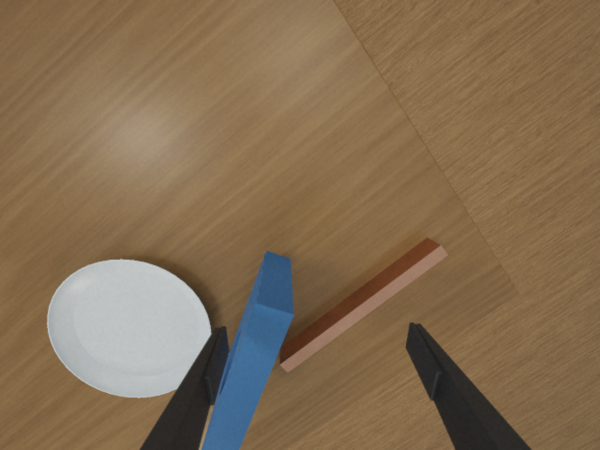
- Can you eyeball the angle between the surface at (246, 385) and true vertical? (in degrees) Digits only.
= 90
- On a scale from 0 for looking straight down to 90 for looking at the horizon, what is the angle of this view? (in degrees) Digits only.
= 14
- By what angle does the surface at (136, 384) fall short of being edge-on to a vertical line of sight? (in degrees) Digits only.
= 55
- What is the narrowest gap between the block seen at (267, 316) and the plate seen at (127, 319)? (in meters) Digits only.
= 0.019
